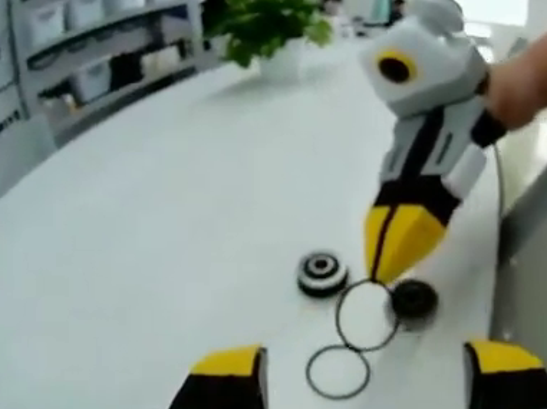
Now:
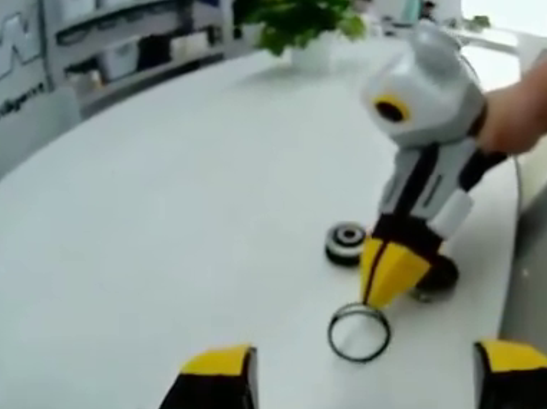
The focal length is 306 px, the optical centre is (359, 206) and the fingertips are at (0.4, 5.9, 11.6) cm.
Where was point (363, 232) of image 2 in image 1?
[335, 260]
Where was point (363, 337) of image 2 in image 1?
[345, 372]
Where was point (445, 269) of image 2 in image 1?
[424, 294]
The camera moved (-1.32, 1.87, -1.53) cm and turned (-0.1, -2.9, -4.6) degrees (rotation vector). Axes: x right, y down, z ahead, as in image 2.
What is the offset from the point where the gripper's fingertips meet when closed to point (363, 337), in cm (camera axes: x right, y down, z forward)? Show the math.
Same point in image 1: (345, 372)
Lens distortion: too large to triangulate
Estimated depth ≈ 20.8 cm
Right of the camera ≈ 0.3 cm
Down from the camera ≈ 9.5 cm
From the fingertips = (right, down, depth) - fingertips = (0.3, 9.5, 20.8) - (0.4, 5.9, 11.6) = (-0.1, 3.6, 9.2) cm
Would closing now pinch that exact spot? no
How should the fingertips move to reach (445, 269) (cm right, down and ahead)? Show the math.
Same point in image 1: (424, 294)
Lens distortion: small
With the camera's turn undone = (424, 294) rotated by (0.1, 2.9, 4.6) degrees = (433, 300)
Parallax in y = 300 - 269 = 31 px
Pixels from centre = 300 - 206 = 94 px
Depth = (focal length * move down - pixels from centre * move ahead) / parallax = (306 * 1.87 - 94 * (-1.53)) / 31 = (572.22 - (-143.82)) / 31 = 716.04 / 31 = 23.1 cm
Right of the camera ≈ 6.8 cm
Down from the camera ≈ 4.9 cm
From the fingertips = (right, down, depth) - fingertips = (6.8, 4.9, 23.1) - (0.4, 5.9, 11.6) = (6.4, -1.0, 11.5) cm
Would closing now pinch that exact spot? no
